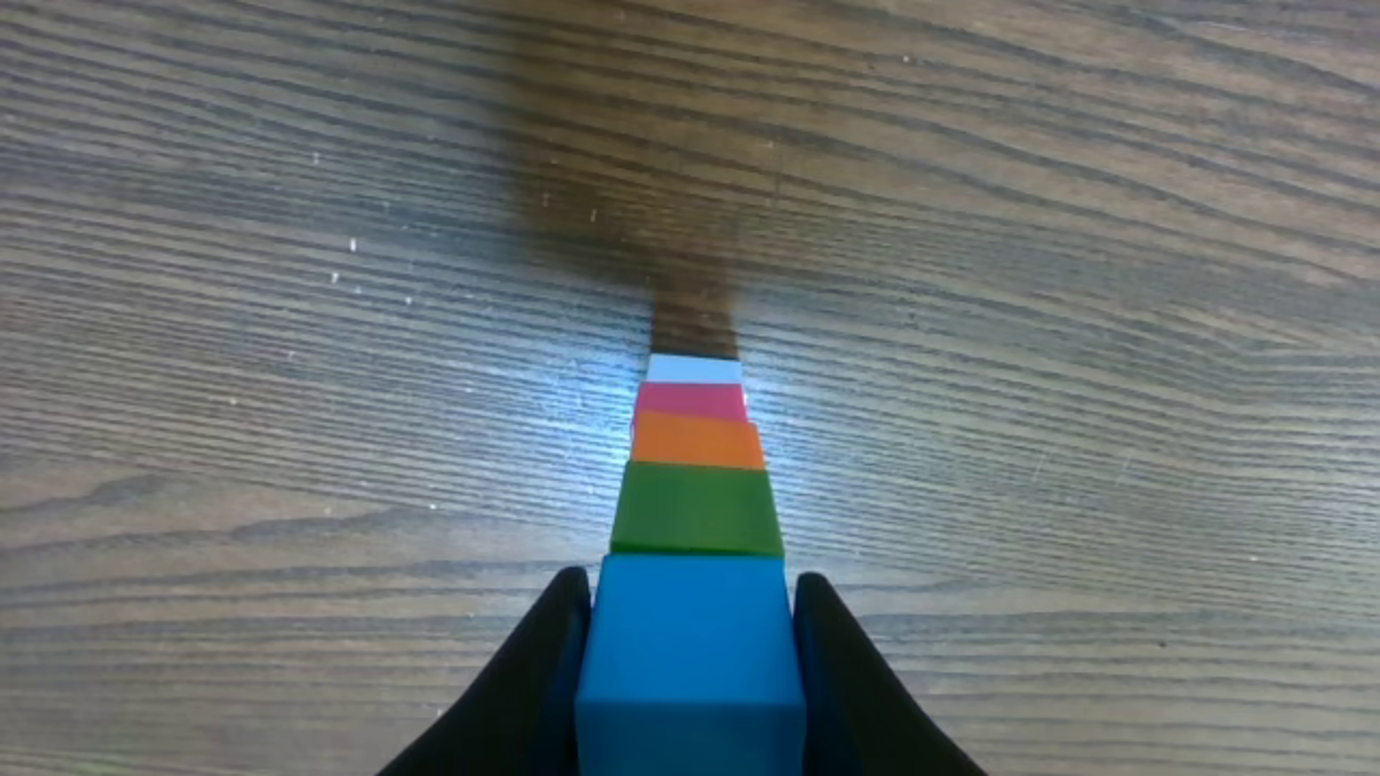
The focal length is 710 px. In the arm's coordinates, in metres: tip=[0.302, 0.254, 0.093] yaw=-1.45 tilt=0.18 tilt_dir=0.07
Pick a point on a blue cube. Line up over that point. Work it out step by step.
Blue cube: pixel (686, 699)
Where the gripper would land: (688, 612)
Error right in the image ≈ -0.001 m
Error up in the image ≈ 0.008 m (measured parallel to the ground, though from here the point appears below the landing spot)
Image right, in the arm's axes = (cos(yaw), sin(yaw)) = (cos(-1.45), sin(-1.45)) = (0.121, -0.993)
Image up, in the arm's axes = (-sin(yaw), cos(yaw)) = (0.993, 0.121)
Move = error right × image right + error up × image up = -0.001 × (0.121, -0.993) + 0.008 × (0.993, 0.121) = (0.008, 0.002) m
New position = tip + move = (0.302, 0.254) + (0.008, 0.002) = (0.310, 0.256) m
Distance to move = √(0.008² + 0.002²) = 0.008 m
Lined up before the move (within 0.02 m)? 0.008 < 0.02, so yes
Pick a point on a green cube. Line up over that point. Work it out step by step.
Green cube: pixel (693, 507)
Where the gripper would land: (688, 612)
Error right in the image ≈ 0.000 m
Error up in the image ≈ 0.010 m
Image right, in the arm's axes = (cos(yaw), sin(yaw)) = (cos(-1.45), sin(-1.45)) = (0.121, -0.993)
Image up, in the arm's axes = (-sin(yaw), cos(yaw)) = (0.993, 0.121)
Move = error right × image right + error up × image up = 0.000 × (0.121, -0.993) + 0.010 × (0.993, 0.121) = (0.010, 0.001) m
New position = tip + move = (0.302, 0.254) + (0.010, 0.001) = (0.312, 0.255) m
Distance to move = √(0.010² + 0.001²) = 0.010 m
Lined up before the move (within 0.02 m)? 0.010 < 0.02, so yes
